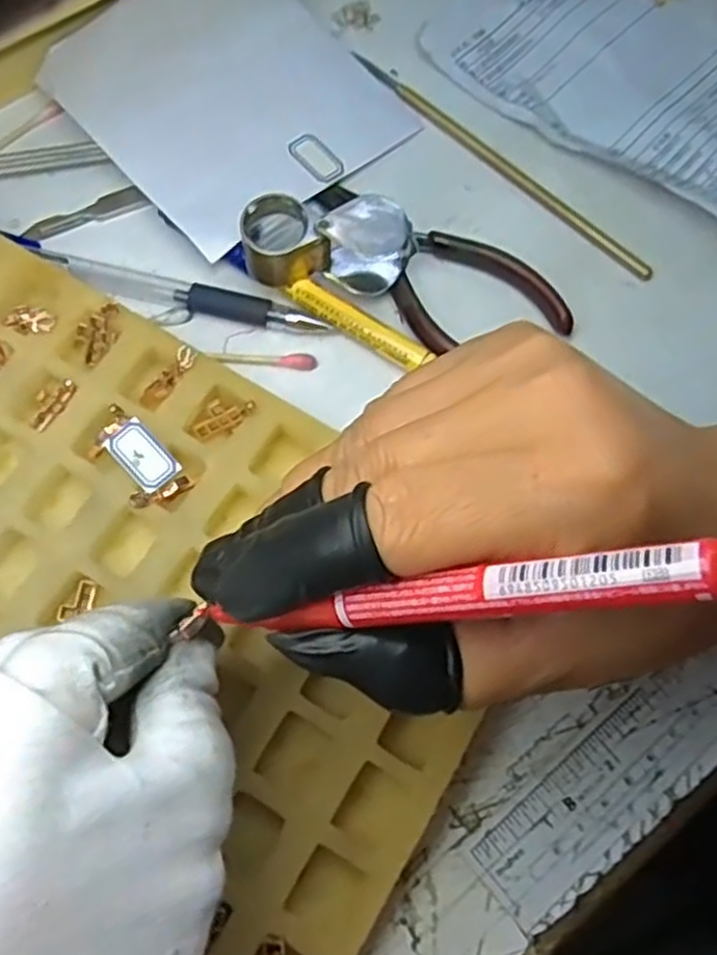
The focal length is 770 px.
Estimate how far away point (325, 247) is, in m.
0.253
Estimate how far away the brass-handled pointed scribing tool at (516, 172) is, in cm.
30.0
